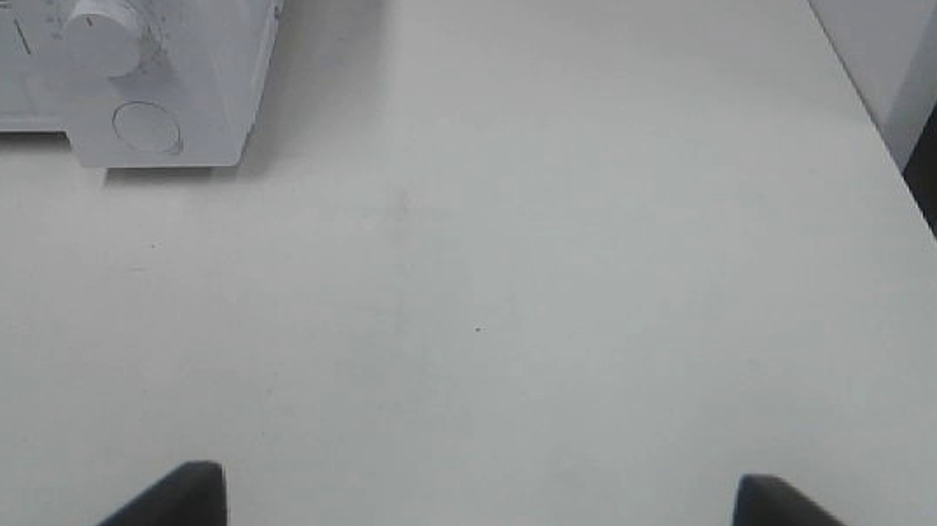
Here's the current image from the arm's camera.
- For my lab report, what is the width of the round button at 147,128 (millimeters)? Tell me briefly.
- The round button at 147,128 is approximately 34 mm in width.
